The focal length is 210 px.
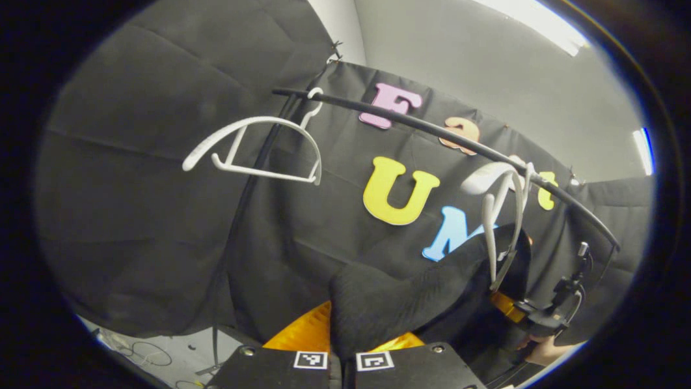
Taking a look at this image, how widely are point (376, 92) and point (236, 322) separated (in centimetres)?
176.2

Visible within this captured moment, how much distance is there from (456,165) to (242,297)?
1.39 m

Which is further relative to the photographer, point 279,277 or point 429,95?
point 429,95

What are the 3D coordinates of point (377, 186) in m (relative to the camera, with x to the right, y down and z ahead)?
(0.149, -0.045, 0.973)

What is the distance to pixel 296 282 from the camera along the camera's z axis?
881mm

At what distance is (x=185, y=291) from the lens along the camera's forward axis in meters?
0.66

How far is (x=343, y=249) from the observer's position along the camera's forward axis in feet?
2.98

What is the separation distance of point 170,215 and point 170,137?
33.1 cm

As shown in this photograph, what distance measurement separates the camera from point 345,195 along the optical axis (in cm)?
97.3

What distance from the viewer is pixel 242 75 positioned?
62.7 cm

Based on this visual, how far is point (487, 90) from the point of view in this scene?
1894mm

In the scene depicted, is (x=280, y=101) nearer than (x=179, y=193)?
No

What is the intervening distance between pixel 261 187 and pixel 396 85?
1.02 m

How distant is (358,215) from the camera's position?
0.95 meters

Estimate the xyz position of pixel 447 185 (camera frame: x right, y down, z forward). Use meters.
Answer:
(0.522, -0.053, 0.967)

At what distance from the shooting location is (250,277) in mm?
891

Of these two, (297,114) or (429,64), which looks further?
(429,64)

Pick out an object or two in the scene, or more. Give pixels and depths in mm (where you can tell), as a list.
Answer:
- white hanger [505, 213]
- black garment [407, 297]
- pale floor [147, 352]
- black rail [446, 133]: 286 mm
